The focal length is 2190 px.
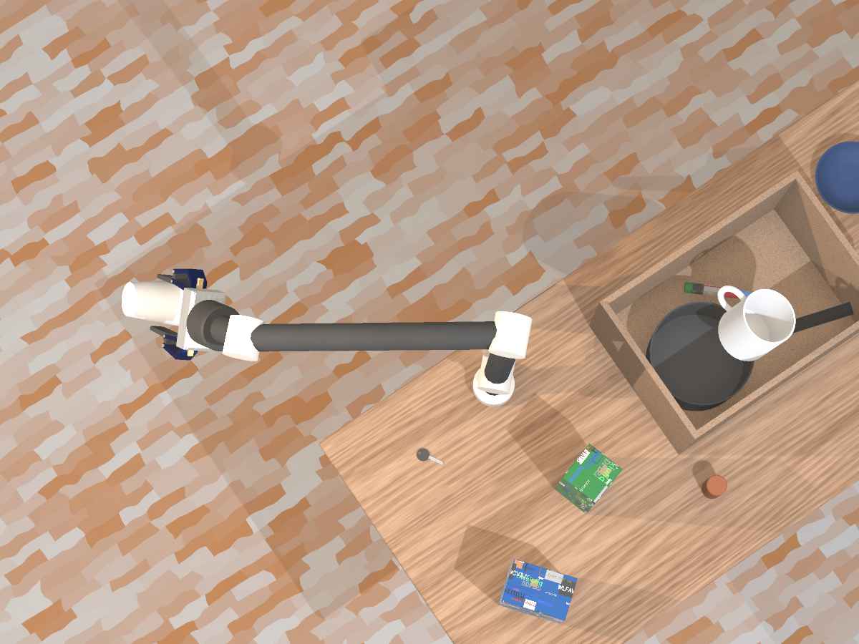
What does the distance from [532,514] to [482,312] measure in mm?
1015

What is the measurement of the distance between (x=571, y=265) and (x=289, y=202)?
604mm

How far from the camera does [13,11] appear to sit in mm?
4648

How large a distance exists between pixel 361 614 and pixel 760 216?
4.261 ft

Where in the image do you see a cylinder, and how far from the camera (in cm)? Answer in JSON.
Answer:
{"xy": [714, 486], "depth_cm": 353.1}

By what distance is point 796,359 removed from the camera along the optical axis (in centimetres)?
362.9

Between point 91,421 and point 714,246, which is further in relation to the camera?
point 91,421

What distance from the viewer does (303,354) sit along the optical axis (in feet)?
14.85

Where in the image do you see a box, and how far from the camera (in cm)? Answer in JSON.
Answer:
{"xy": [588, 479], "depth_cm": 339.9}

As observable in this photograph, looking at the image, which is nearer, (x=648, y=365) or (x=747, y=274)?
(x=648, y=365)

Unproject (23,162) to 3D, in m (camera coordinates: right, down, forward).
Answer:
(-0.852, -0.336, 4.593)

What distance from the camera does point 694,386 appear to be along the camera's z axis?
3.62 meters

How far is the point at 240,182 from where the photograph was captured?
458.8 cm

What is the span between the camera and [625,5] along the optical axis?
4.66 meters

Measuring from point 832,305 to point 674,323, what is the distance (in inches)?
10.49

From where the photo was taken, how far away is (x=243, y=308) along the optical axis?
4543 mm

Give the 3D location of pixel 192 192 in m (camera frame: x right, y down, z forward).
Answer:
(-0.495, -0.270, 4.584)

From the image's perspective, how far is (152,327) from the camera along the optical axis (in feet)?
11.21

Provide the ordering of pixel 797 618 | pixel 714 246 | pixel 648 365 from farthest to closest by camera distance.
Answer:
pixel 797 618
pixel 714 246
pixel 648 365
